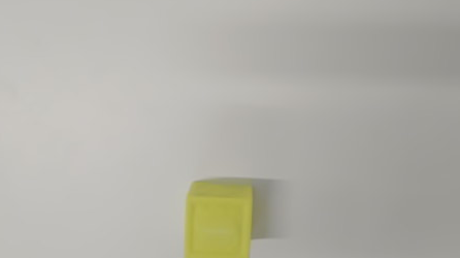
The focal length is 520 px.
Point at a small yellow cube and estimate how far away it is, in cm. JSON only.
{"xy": [218, 215], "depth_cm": 42.2}
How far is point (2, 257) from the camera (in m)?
0.479
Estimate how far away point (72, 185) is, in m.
0.467
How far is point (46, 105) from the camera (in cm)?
45.4
